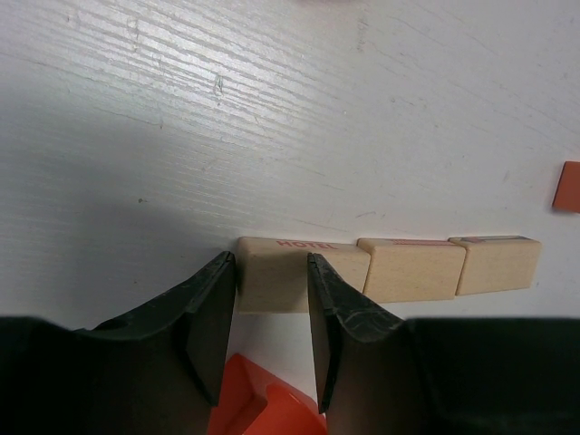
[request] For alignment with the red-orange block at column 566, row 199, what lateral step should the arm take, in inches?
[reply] right: 7.0 in
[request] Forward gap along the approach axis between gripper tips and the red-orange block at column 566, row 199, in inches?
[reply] about 2.6 in
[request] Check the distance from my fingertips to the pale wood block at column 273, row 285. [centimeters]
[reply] about 1.0 cm
